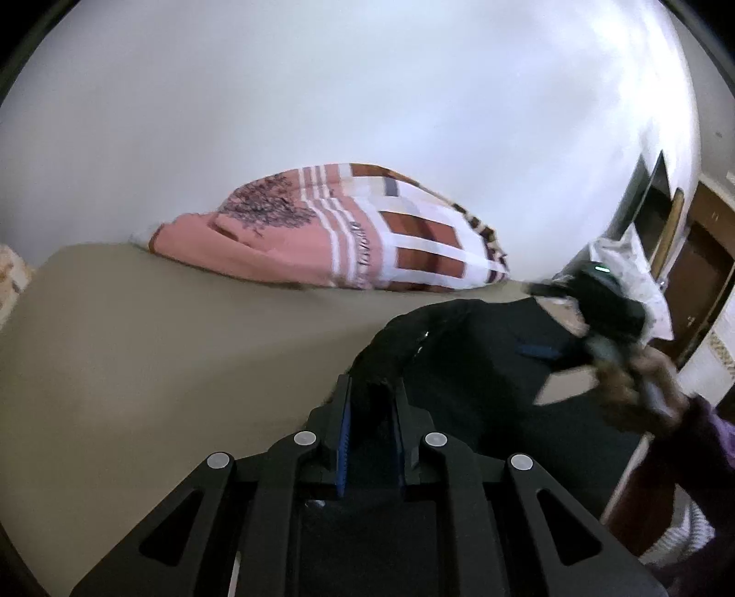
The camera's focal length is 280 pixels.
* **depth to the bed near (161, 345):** 23.8 centimeters
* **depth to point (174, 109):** 29.6 centimeters
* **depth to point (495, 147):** 56.6 centimeters
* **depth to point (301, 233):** 35.7 centimeters
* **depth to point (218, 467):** 6.0 centimeters
